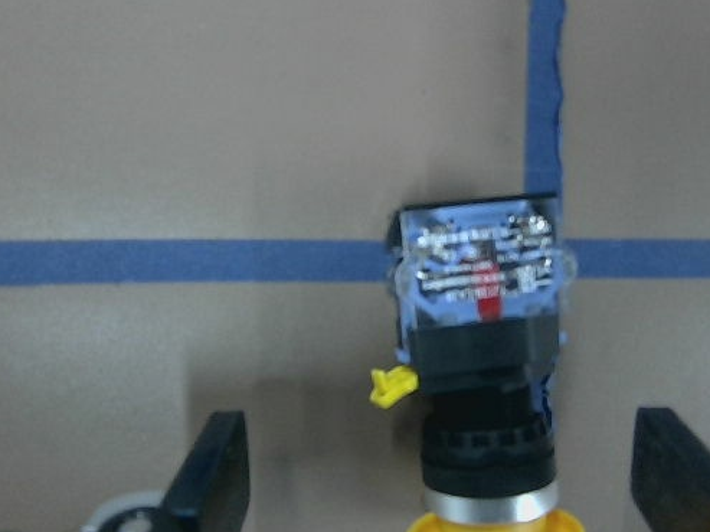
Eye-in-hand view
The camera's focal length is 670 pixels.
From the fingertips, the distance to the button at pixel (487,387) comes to 26 mm.
